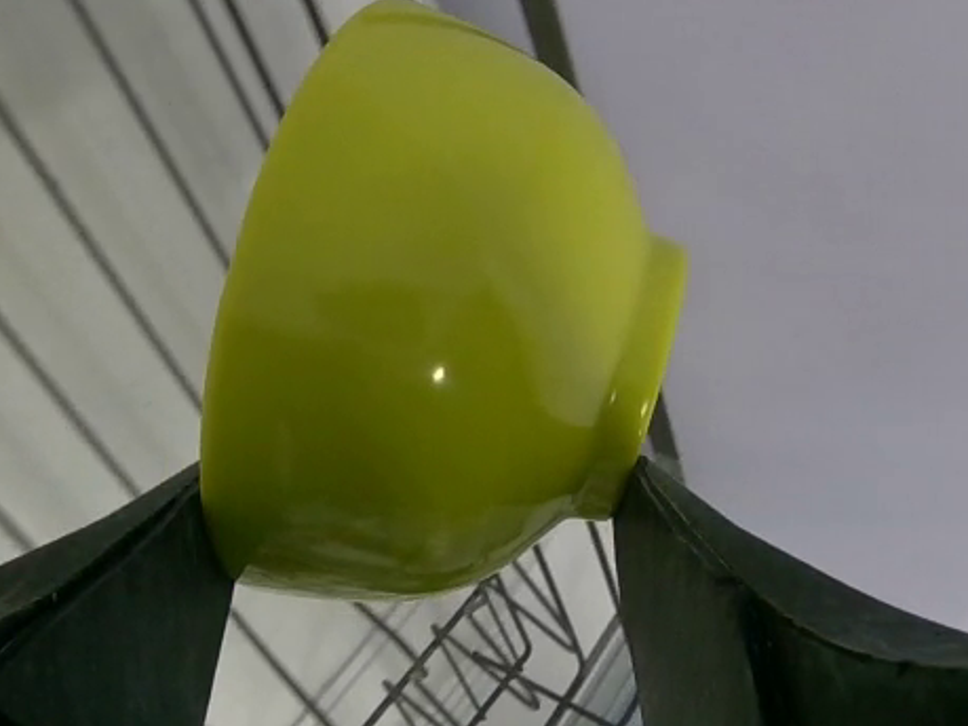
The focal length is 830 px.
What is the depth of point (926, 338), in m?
0.336
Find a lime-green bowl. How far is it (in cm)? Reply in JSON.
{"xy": [450, 307], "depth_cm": 10.9}
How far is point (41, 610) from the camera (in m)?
0.080
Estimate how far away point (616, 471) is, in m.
0.127
